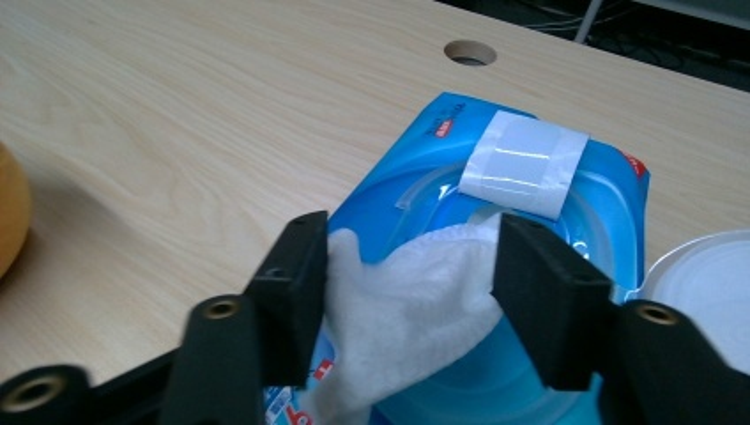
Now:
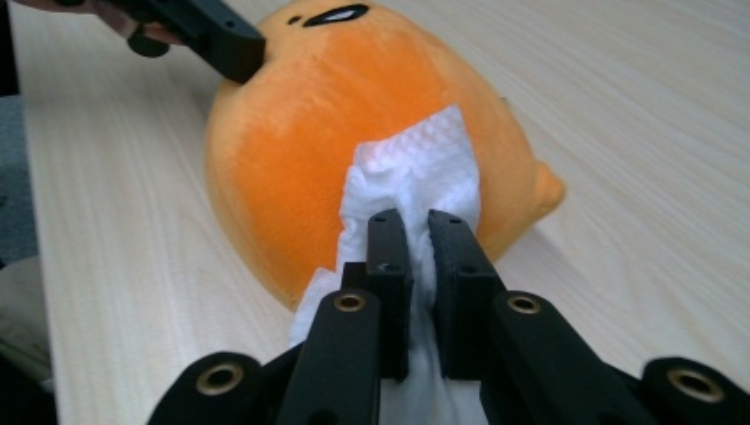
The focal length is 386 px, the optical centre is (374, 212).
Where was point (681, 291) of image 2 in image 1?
[262, 215]
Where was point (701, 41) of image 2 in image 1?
[326, 24]
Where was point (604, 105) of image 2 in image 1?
[233, 88]
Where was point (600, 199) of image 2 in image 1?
[211, 164]
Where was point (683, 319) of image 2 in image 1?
[258, 235]
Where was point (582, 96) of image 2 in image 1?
[217, 85]
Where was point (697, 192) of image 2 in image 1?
[294, 137]
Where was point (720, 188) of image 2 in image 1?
[312, 130]
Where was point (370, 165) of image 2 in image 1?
out of view
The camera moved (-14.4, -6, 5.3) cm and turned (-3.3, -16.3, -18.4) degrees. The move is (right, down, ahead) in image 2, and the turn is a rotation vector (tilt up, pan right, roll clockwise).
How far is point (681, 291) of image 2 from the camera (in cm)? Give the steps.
In image 1: (262, 215)
Lens distortion: small
With the camera's turn undone = (262, 215) rotated by (3.3, 16.3, 18.4) degrees = (381, 176)
Parallax in x = 381 - 681 = -300 px
Pixels from centre = 381 - 374 = 7 px
Depth = (focal length · move right - pixels from centre · move ahead) / parallax = (386 · (-14.4) - 7 · 5.3) / (-300) = (-5558.4 - 37.1) / (-300) = -5595.5 / (-300) = 18.7 cm
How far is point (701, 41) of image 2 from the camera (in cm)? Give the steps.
In image 1: (326, 24)
Lens distortion: small
With the camera's turn undone = (326, 24) rotated by (3.3, 16.3, 18.4) degrees = (505, 2)
Parallax in x = 505 - 701 = -196 px
Pixels from centre = 505 - 374 = 131 px
Depth = (focal length · move right - pixels from centre · move ahead) / parallax = (386 · (-14.4) - 131 · 5.3) / (-196) = (-5558.4 - 694.3) / (-196) = -6252.7 / (-196) = 31.9 cm
